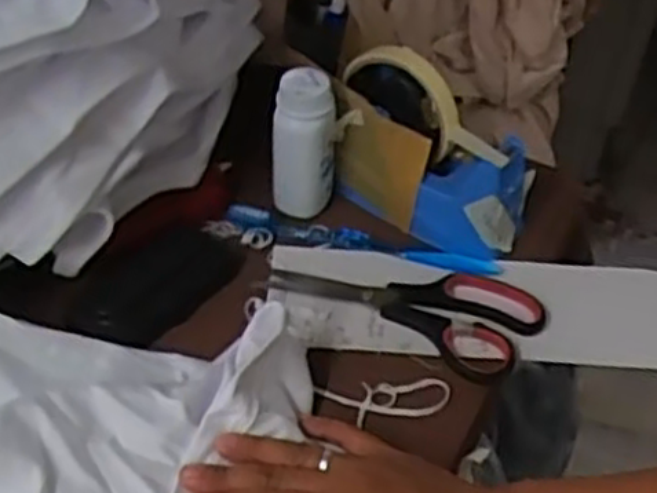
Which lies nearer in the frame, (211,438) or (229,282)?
(211,438)

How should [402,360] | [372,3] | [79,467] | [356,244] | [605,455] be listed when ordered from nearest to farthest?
1. [79,467]
2. [402,360]
3. [356,244]
4. [372,3]
5. [605,455]

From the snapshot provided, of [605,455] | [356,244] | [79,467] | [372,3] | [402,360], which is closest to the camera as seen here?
[79,467]

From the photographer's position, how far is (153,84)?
1.752ft

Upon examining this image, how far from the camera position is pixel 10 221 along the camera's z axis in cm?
50.7

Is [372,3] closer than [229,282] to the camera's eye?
No

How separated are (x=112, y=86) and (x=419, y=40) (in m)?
0.32

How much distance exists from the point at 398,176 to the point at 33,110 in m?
0.24

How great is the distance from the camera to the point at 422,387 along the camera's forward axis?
0.55 metres

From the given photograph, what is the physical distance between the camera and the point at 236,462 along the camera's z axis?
493 millimetres

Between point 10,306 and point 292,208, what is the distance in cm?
19.4

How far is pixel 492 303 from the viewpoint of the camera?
0.59 m

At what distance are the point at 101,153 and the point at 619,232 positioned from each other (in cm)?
141.1

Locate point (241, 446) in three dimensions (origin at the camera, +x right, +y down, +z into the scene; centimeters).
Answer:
(-4.6, 10.5, 49.5)

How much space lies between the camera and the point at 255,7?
0.63 meters

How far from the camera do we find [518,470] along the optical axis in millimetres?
1134

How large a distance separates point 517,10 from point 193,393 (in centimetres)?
42.5

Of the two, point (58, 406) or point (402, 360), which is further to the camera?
point (402, 360)

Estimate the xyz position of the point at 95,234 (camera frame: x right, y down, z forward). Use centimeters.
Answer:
(-13.4, -0.7, 54.4)

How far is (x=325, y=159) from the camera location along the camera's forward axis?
620 millimetres

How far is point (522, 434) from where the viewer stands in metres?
1.15

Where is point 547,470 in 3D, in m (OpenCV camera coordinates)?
(0.272, 0.278, 1.158)

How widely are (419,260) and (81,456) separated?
253 millimetres
